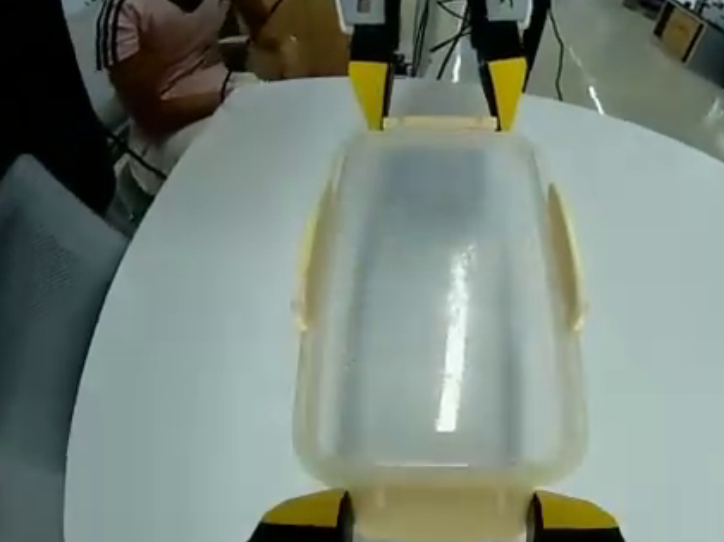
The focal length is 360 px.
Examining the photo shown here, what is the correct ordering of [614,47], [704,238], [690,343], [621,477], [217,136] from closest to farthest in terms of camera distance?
[621,477] → [690,343] → [704,238] → [217,136] → [614,47]

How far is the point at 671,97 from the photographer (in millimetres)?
1807

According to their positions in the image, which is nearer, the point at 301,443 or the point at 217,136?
the point at 301,443

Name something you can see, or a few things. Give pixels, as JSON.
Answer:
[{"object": "grey chair", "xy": [4, 324]}, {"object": "container", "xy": [442, 291]}]

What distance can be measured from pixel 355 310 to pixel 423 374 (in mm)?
55

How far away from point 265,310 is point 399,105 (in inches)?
10.90

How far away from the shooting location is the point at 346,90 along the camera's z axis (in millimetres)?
421

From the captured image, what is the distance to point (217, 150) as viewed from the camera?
0.377m

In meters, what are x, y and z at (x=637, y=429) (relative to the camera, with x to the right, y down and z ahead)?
(0.189, 0.108, 0.181)

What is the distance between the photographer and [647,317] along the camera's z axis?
0.225 m

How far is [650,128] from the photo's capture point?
1.541 metres

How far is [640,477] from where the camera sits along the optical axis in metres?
0.162

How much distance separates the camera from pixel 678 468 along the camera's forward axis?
0.157 meters

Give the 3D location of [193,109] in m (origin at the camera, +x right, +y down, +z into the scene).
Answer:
(-0.379, -0.355, 0.676)

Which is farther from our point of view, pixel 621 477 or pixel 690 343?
pixel 690 343

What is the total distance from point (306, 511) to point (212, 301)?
8.48 inches

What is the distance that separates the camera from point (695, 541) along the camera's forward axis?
0.121 m

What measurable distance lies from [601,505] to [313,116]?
0.453 meters
